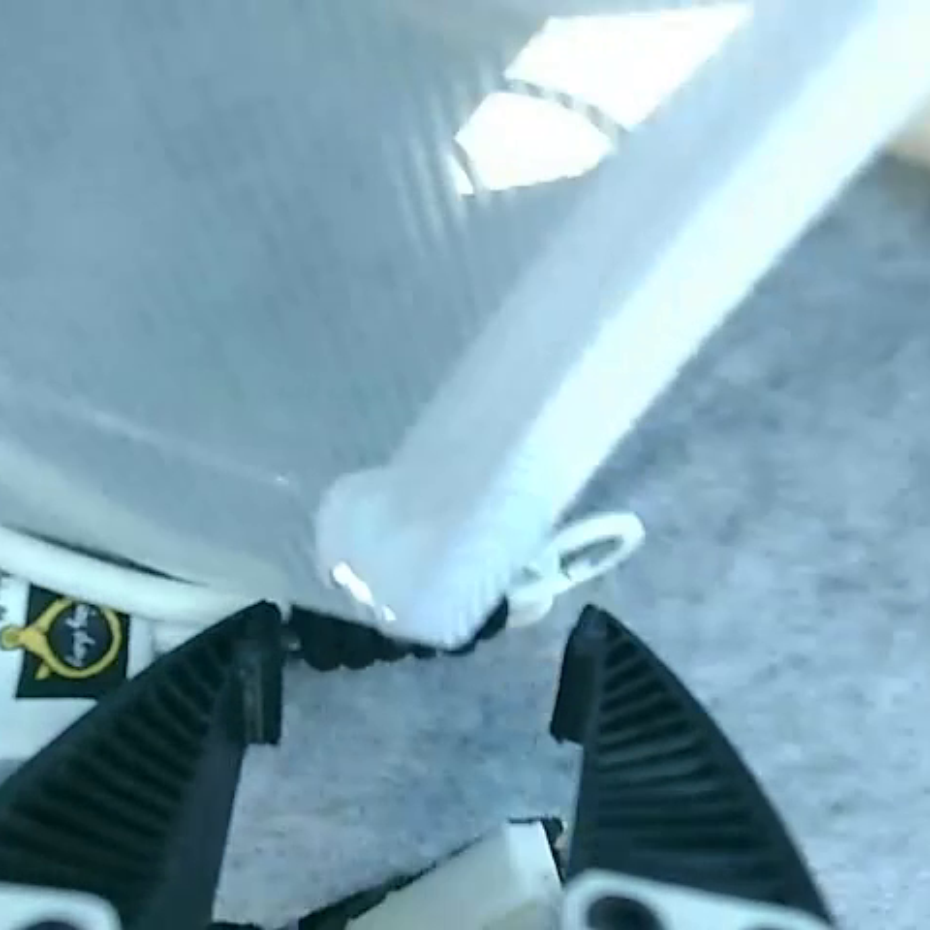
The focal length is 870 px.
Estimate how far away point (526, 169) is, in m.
0.101
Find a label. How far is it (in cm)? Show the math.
Location: (24, 657)
Edges: (10, 756), (53, 593)
Apparent span = sqrt((53 - 10)^2 + (756 - 593)^2) = 169 px
Real span: about 2.6 cm
Depth = focal length * real span / apparent span = 870 * 2.6 / 169 = 13.4 cm
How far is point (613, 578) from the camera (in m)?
0.143
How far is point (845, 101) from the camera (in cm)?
9.8
